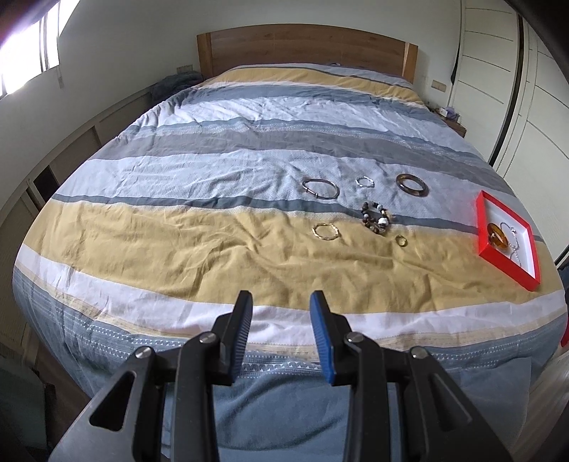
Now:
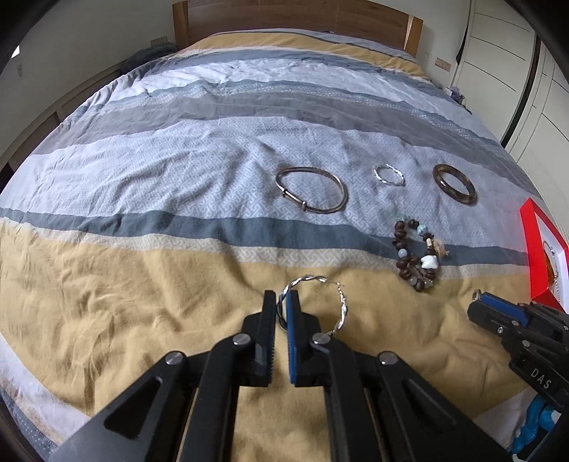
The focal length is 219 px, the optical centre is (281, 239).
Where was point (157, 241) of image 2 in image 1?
[245, 209]
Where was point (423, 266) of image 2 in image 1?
[379, 222]
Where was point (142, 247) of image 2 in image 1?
[235, 212]
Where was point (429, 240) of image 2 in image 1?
[383, 211]
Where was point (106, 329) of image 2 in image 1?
[217, 246]
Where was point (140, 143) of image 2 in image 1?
[214, 160]
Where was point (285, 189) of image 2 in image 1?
[307, 188]
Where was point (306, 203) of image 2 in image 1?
[317, 195]
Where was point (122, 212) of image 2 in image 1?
[218, 196]
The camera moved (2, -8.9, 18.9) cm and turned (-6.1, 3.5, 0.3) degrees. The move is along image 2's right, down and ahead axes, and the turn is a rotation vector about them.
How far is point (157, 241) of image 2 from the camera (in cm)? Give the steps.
In image 1: (245, 209)
Lens distortion: too large to triangulate
Depth by eye: about 16.0 cm
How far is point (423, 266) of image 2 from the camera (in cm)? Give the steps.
In image 1: (379, 222)
Lens distortion: too large to triangulate
Depth by eye: about 16.0 cm
